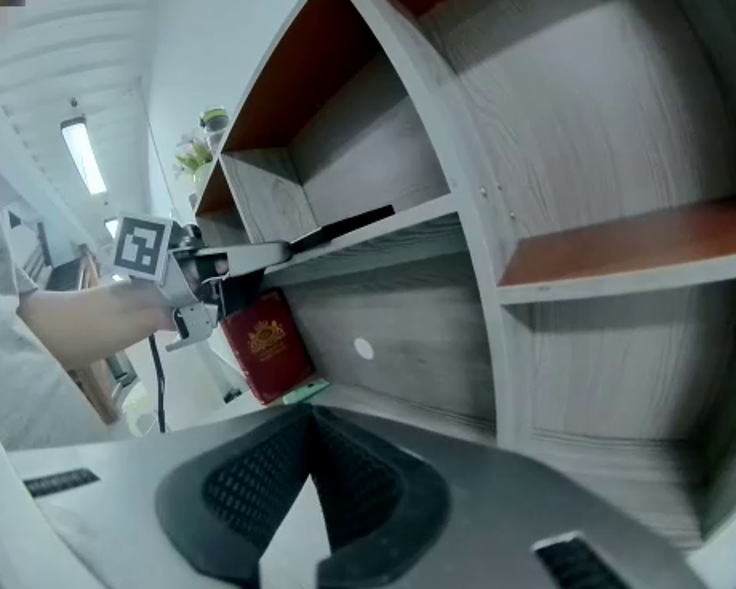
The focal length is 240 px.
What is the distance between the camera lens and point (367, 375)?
503 mm

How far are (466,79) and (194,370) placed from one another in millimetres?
1129

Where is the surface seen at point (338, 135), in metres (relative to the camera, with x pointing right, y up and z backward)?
(-0.035, 0.230, -0.307)

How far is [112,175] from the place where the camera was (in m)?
1.536

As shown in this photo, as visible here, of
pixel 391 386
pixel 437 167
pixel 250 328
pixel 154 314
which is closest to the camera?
pixel 154 314

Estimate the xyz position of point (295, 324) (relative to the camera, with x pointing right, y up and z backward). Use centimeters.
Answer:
(-19.1, -8.1, -61.9)

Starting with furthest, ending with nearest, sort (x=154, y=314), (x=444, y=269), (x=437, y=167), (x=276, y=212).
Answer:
(x=276, y=212) → (x=444, y=269) → (x=437, y=167) → (x=154, y=314)

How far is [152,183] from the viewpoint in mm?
1479

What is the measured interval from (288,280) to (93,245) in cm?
453.2

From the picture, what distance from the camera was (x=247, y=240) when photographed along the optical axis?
589 millimetres

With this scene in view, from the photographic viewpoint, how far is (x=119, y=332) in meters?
0.176

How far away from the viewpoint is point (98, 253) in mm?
2413

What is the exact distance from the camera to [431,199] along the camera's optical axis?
0.274 m

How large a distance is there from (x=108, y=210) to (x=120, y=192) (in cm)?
47.1

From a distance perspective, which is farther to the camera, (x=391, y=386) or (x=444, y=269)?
(x=391, y=386)

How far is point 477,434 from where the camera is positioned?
1.110ft

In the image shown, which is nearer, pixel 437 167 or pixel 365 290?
pixel 437 167

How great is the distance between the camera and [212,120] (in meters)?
0.362

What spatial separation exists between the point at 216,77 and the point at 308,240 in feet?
1.931

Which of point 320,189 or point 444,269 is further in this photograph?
point 320,189

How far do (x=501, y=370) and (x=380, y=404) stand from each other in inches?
13.85

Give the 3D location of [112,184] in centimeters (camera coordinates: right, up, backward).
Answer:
(-289.0, 127.5, -166.4)

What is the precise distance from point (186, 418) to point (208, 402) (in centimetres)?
11.8
